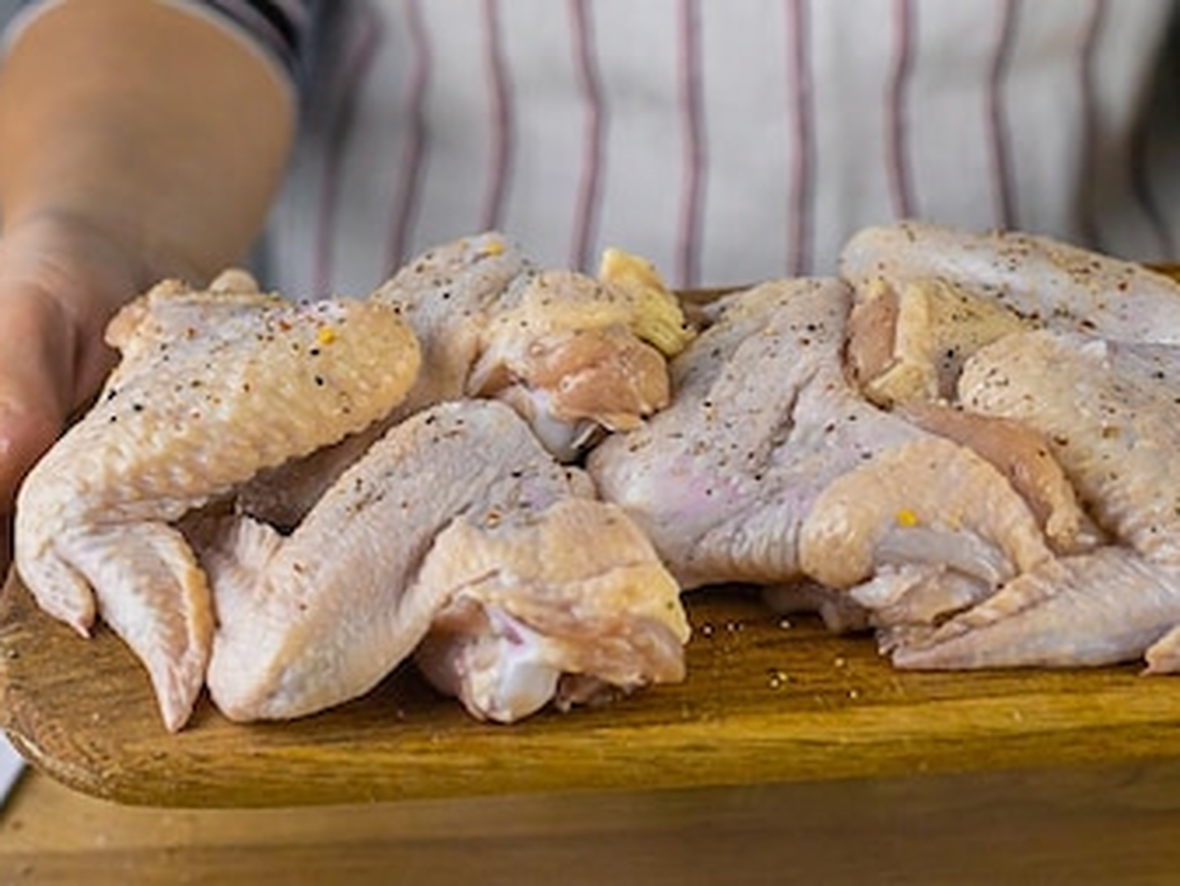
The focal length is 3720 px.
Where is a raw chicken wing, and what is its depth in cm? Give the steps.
Position in the image: (442, 579)
Edge pixels: (218, 600), (656, 562)
Size in pixels = √((656 - 218)² + (600 - 562)²) = 440 px
Actual size ≈ 10.7 cm
Depth = focal length × actual size / size in pixels = 3720 × 10.7 / 440 = 90.5 cm
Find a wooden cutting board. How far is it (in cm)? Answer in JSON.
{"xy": [786, 688], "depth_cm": 92.0}
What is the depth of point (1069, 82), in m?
1.34
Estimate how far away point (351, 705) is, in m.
0.92
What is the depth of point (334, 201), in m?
1.37
